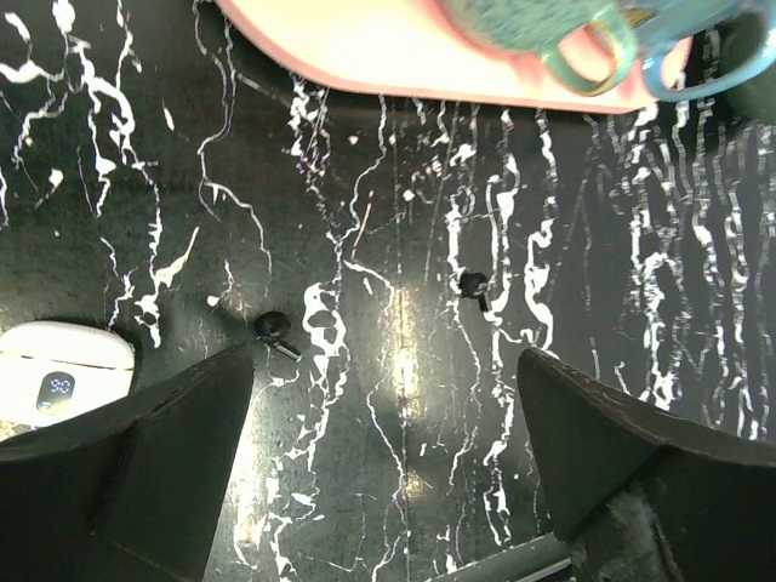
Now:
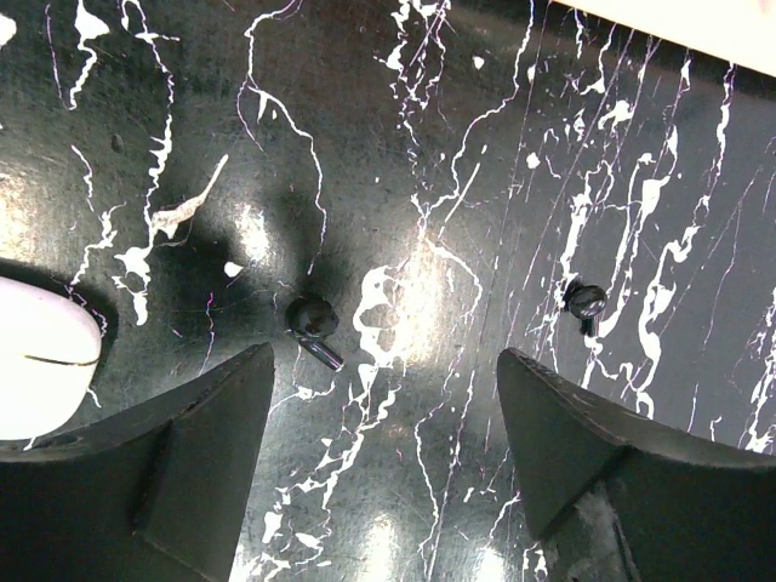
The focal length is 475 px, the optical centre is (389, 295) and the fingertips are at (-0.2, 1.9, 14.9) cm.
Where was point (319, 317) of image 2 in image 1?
[276, 321]
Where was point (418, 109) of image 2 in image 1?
[319, 176]
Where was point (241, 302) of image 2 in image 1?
[222, 322]
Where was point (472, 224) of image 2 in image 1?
[375, 245]
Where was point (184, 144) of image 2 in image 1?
[170, 225]
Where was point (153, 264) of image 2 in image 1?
[160, 305]
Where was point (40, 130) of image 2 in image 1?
[81, 231]
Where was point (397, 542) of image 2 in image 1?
[373, 495]
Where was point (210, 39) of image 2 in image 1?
[176, 159]
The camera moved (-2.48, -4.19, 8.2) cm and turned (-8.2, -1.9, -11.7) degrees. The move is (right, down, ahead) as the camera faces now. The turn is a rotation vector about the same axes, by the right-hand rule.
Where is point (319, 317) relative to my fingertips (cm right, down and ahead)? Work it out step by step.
Same point in image 1: (276, 321)
Lens distortion: small
With the camera's turn undone = (276, 321) rotated by (8.2, 1.9, 11.7) degrees = (296, 232)
Shift in y = 232 - 317 = -85 px
Pixels from centre = 232 - 295 = -63 px
Depth = (focal length * move down - pixels from centre * move ahead) / shift = (475 * (-4.19) - (-63) * 8.2) / (-85) = (-1990.25 - (-516.6)) / (-85) = -1473.65 / (-85) = 17.3 cm
Right of the camera = (x - centre x) * depth / focal length = (319 - 389) * 17.3 / 475 = -2.5 cm
Down from the camera = (y - centre y) * depth / focal length = (317 - 295) * 17.3 / 475 = 0.8 cm
Offset = (right, down, depth) - fingertips = (-2.5, 0.8, 17.3) - (-0.2, 1.9, 14.9) = (-2.3, -1.1, 2.4) cm
Would the fingertips close on that exact spot? no
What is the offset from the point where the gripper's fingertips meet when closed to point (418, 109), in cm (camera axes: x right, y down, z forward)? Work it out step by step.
Same point in image 1: (319, 176)
Lens distortion: small
With the camera's turn undone = (319, 176) rotated by (8.2, 1.9, 11.7) degrees = (366, 91)
Shift in x = 366 - 418 = -52 px
Pixels from centre = 366 - 389 = -23 px
Depth = (focal length * move right - pixels from centre * move ahead) / shift = (475 * (-2.48) - (-23) * 8.2) / (-52) = (-1178 - (-188.6)) / (-52) = -989.4 / (-52) = 19.0 cm
Right of the camera = (x - centre x) * depth / focal length = (418 - 389) * 19.0 / 475 = 1.2 cm
Down from the camera = (y - centre y) * depth / focal length = (109 - 295) * 19.0 / 475 = -7.4 cm
Offset = (right, down, depth) - fingertips = (1.2, -7.4, 19.0) - (-0.2, 1.9, 14.9) = (1.4, -9.3, 4.1) cm
Would the fingertips close on that exact spot? no
